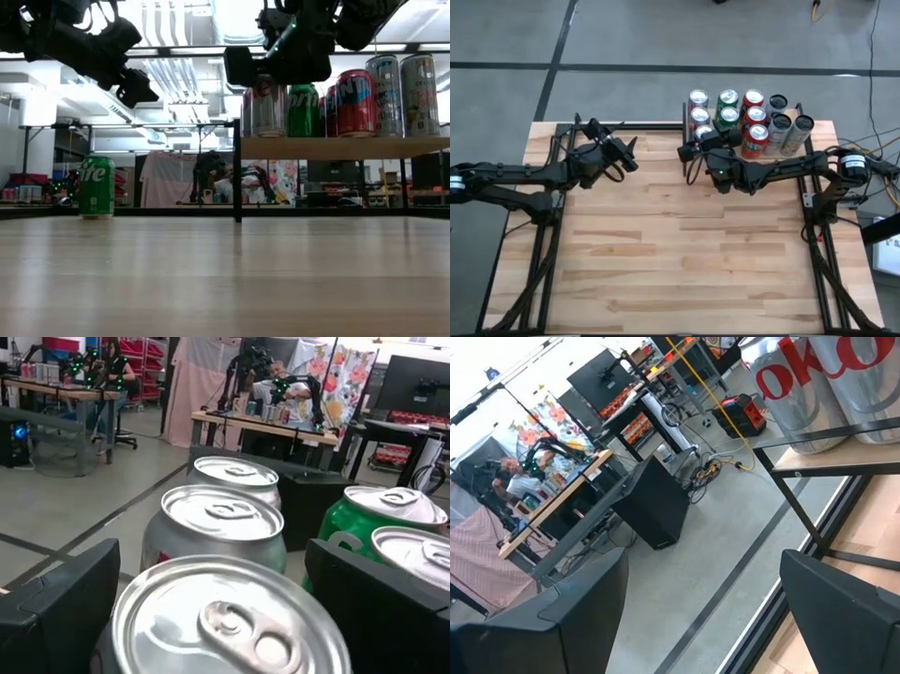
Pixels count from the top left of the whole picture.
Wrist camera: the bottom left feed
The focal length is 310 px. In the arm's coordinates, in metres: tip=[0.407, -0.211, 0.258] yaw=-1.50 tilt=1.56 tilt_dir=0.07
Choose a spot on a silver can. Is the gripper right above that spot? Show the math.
Silver can: pixel (221, 623)
Where the gripper would land: (222, 555)
Offset right in the image ≈ -0.004 m
Offset up in the image ≈ -0.040 m
Image right, in the arm's axes = (cos(yaw), sin(yaw)) = (cos(-1.50), sin(-1.50)) = (0.071, -0.997)
Image up, in the arm's axes = (-sin(yaw), cos(yaw)) = (0.997, 0.071)
Move = offset right · image right + offset up · image up = -0.004 · (0.071, -0.997) + (-0.040) · (0.997, 0.071) = (-0.040, 0.001) m
New position = tip + move = (0.407, -0.211) + (-0.040, 0.001) = (0.367, -0.210) m
Length of the move = √((-0.040)² + 0.001²) = 0.040 m
Lined up (within 0.02 m)? 0.040 ≥ 0.02, so no
